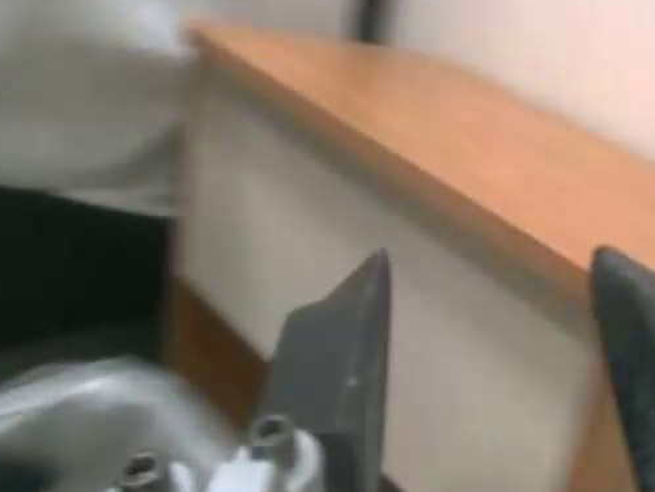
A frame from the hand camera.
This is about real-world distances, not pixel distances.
Prompt: Compute the norm of the vector from point (298,26) to point (615,189). Roughly is fine. Answer in a sentence.
Response: As the crow flies, point (298,26) to point (615,189) is 15 inches.

Prompt: Which sits further from the lens, point (403,486) or point (598,43)? Answer in a sentence.
Response: In terms of distance to the camera, between point (598,43) and point (403,486) the larger belongs to point (598,43).

Prompt: distance point (391,140) and point (585,66)
Roughly is fine. Answer in a sentence.
Response: The distance from point (391,140) to point (585,66) is 13 inches.

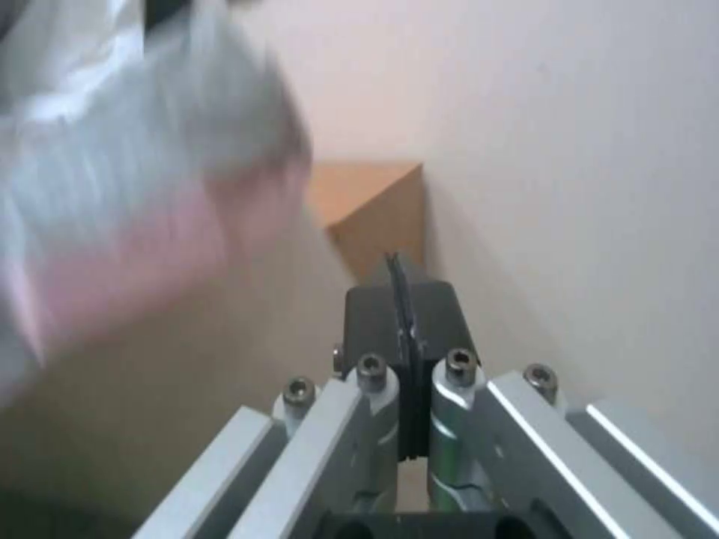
Prompt: Compute the norm of the vector from point (511,124) to point (436,187). Roughly is fine. Answer in a sentence.
Response: As the crow flies, point (511,124) to point (436,187) is 5 inches.

Prompt: distance point (549,26) and point (569,201)
Roughly is fine. Answer in a sentence.
Response: The distance from point (549,26) to point (569,201) is 8 inches.

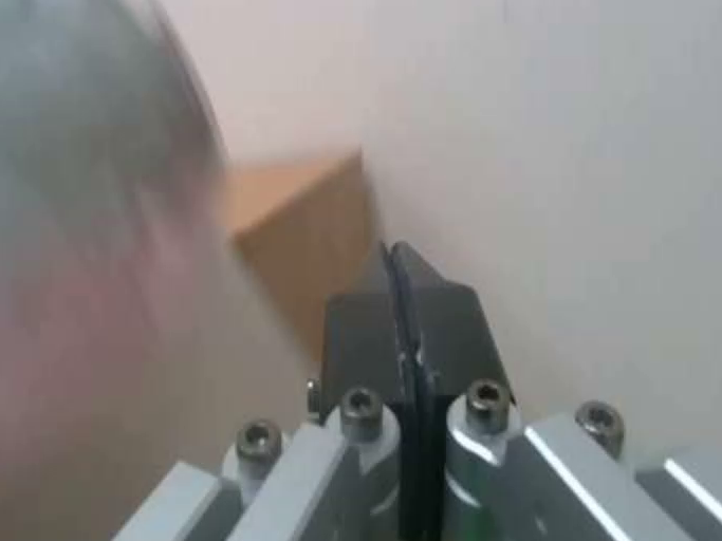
Prompt: Compute the norm of the vector from point (536,166) to point (448,14). Roughly is fine. Answer in a sentence.
Response: As the crow flies, point (536,166) to point (448,14) is 7 inches.

Prompt: distance point (381,67) and point (495,142)
Roughly is fine. Answer in a sentence.
Response: The distance from point (381,67) to point (495,142) is 6 inches.

